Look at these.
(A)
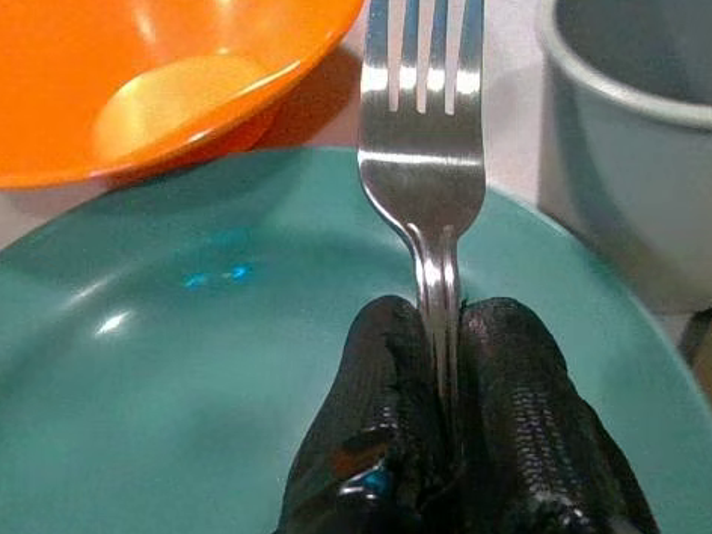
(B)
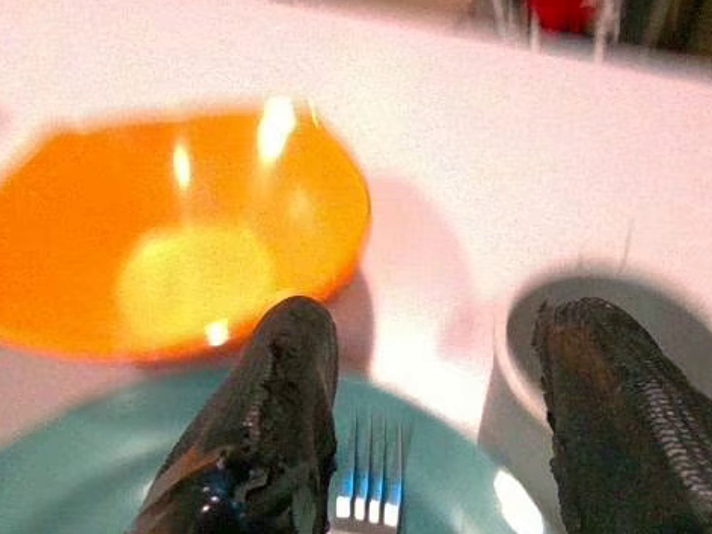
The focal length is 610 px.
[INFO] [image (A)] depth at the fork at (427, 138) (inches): 5.0
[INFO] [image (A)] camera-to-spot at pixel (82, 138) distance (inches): 10.3
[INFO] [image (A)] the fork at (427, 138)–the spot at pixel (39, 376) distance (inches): 5.2
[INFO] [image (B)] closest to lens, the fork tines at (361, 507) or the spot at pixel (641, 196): fork tines at (361, 507)
